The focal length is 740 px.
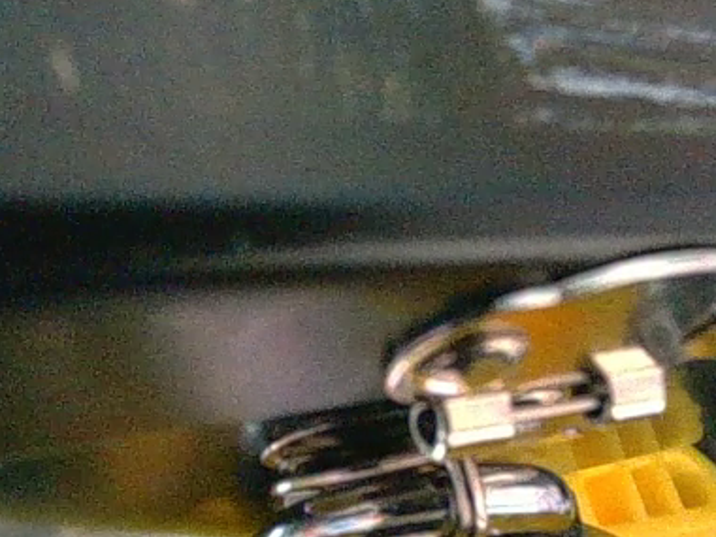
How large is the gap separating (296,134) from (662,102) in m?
0.025

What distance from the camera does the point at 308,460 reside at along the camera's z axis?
0.068 meters

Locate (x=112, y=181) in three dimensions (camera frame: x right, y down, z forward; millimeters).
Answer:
(-12, -4, 37)

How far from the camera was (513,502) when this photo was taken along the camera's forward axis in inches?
2.63

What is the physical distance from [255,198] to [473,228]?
12 millimetres

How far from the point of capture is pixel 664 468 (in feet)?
0.467

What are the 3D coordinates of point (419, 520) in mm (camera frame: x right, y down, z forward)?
(6, 23, 65)

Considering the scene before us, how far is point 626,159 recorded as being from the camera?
0.151ft

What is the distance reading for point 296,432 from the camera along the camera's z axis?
61mm

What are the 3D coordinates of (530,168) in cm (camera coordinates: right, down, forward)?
(1.0, -0.6, 4.4)

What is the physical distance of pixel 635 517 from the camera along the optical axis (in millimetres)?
133

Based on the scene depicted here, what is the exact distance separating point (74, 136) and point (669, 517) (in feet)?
0.442

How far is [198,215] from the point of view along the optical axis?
38 mm

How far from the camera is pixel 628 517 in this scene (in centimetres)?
13.2

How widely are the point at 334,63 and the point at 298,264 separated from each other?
1.1cm

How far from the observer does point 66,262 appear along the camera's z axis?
0.120 feet
